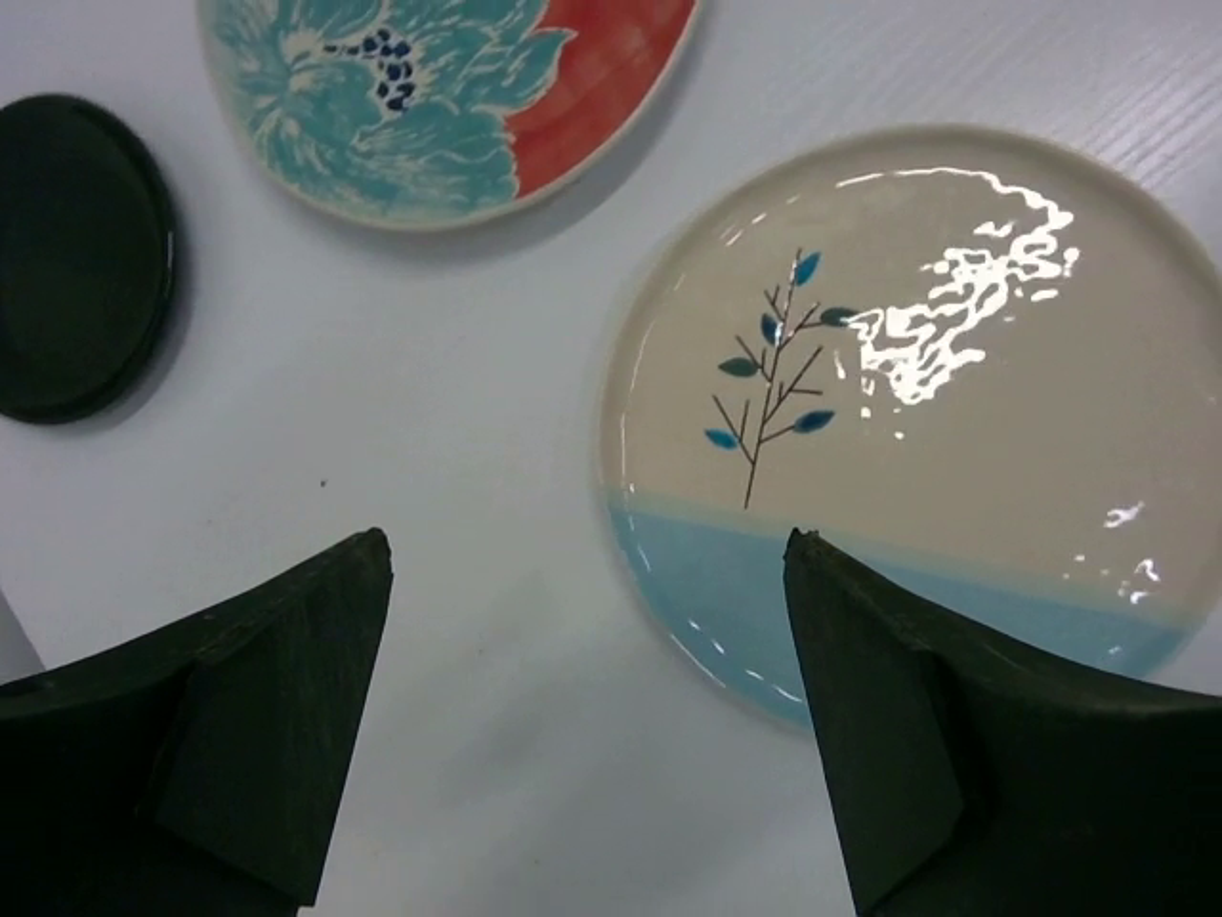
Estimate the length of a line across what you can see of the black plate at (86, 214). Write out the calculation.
Physical span ~ 13.8 cm
Opposite edges: (87, 104), (87, 413)
Span in pixels = 413 - 104 = 309 px
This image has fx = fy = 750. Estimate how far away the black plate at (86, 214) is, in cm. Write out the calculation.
Depth = focal length * physical span / span in pixels = 750 * 13.8 / 309 = 33.5 cm
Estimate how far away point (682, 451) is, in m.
0.274
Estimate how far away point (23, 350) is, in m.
0.350
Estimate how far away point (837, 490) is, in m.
0.259
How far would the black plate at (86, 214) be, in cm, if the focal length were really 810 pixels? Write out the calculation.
Depth = focal length * physical span / span in pixels = 810 * 13.8 / 309 = 36.2 cm
